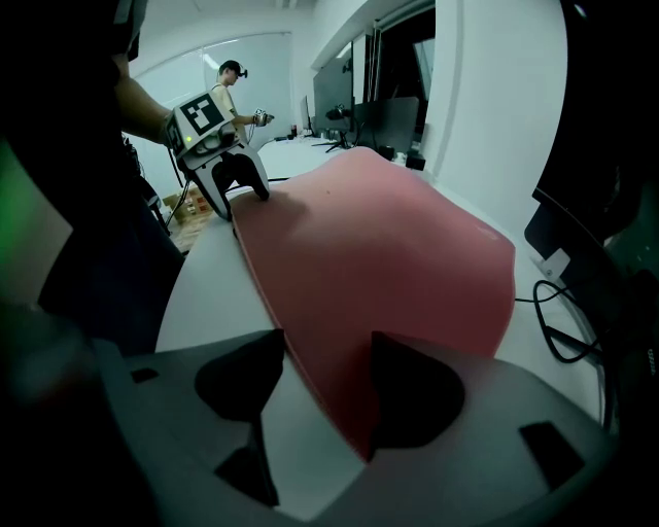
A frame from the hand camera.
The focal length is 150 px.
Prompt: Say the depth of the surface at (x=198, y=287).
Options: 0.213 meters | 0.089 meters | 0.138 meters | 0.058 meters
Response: 0.138 meters

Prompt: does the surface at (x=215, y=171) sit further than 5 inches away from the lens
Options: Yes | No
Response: Yes

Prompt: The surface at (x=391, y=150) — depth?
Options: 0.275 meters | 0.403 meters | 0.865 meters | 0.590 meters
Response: 0.403 meters

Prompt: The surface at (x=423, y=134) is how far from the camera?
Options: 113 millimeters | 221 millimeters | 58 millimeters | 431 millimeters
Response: 431 millimeters

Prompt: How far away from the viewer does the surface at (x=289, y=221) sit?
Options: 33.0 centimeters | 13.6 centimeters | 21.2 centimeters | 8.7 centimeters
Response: 21.2 centimeters

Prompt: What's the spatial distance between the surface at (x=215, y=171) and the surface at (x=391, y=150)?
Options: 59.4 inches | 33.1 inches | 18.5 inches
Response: 18.5 inches

